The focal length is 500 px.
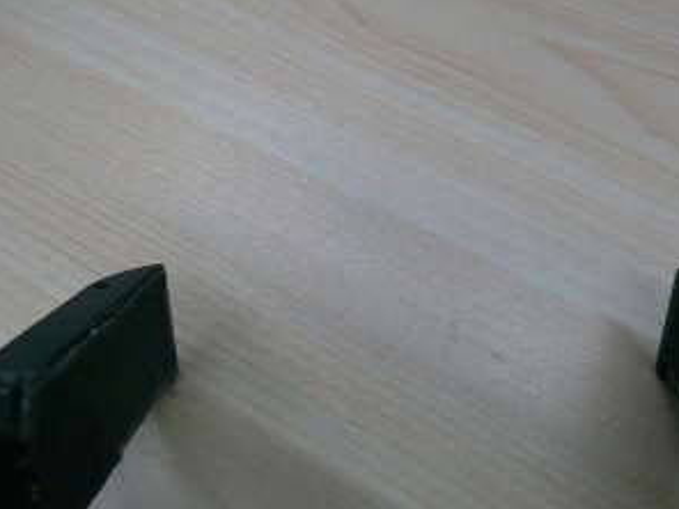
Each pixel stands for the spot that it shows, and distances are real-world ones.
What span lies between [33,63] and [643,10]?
20.7 centimetres

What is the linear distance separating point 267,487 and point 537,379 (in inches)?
2.63

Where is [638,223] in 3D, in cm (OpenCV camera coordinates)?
(8.2, -0.8, 13.0)

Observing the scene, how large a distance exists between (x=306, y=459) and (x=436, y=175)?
82mm

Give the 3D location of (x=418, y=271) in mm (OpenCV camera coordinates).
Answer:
(21, 5, 129)

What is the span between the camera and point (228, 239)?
5.40 inches

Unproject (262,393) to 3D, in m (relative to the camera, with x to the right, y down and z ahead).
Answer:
(-0.018, 0.033, 0.119)

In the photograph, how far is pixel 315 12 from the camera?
6.77 inches

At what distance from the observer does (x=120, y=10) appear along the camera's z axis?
17.8cm

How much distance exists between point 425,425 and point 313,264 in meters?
0.049

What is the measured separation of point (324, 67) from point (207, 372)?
0.101 meters

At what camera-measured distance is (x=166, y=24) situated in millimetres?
174

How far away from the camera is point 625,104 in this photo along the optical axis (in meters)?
0.147

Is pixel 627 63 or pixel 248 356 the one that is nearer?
pixel 248 356

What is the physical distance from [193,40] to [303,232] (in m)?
0.084

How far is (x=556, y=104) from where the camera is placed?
14.9 centimetres

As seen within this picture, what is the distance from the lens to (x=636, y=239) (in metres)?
0.128

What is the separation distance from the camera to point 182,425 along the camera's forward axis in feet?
0.383

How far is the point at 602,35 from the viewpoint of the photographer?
0.523 ft

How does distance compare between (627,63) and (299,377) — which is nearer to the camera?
(299,377)

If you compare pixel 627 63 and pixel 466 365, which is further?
pixel 627 63
